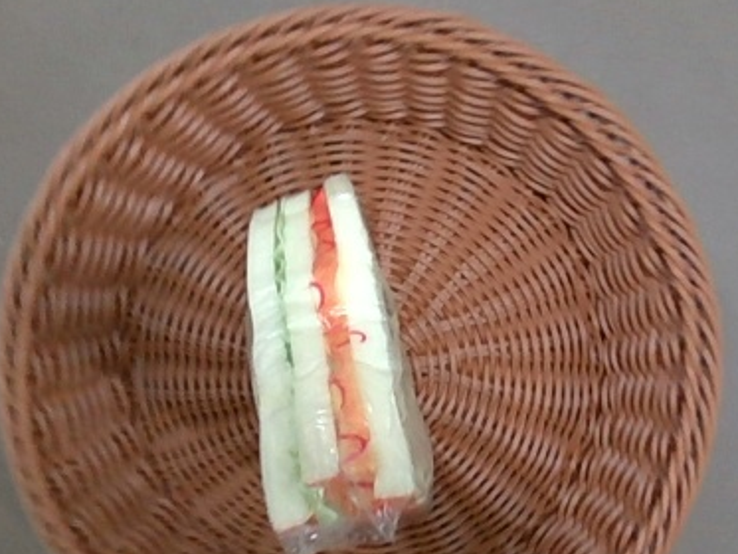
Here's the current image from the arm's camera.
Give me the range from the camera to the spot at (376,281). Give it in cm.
29.0 centimeters
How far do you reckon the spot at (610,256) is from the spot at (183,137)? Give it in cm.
18.8 centimeters
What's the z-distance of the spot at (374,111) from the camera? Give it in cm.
34.2 centimeters
